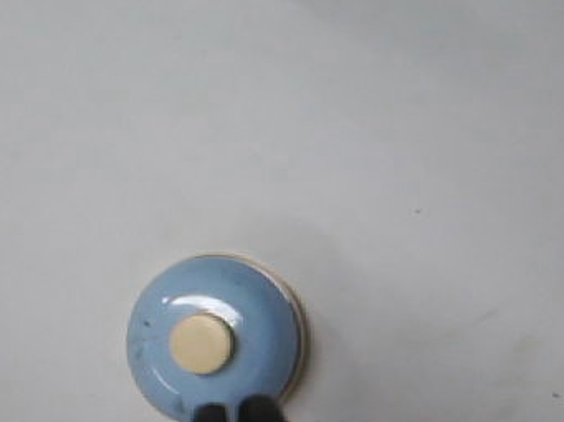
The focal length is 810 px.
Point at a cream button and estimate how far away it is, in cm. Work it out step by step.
Location: (199, 340)
Opposite edges: (174, 358), (229, 331)
Span in the image = sqrt((229 - 174)^2 + (358 - 331)^2) = 61 px
Actual span ≈ 1.9 cm
Depth = focal length * actual span / span in the image = 810 * 1.9 / 61 = 25.2 cm
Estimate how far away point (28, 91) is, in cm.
31.4
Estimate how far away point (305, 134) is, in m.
0.303
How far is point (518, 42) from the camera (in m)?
0.300
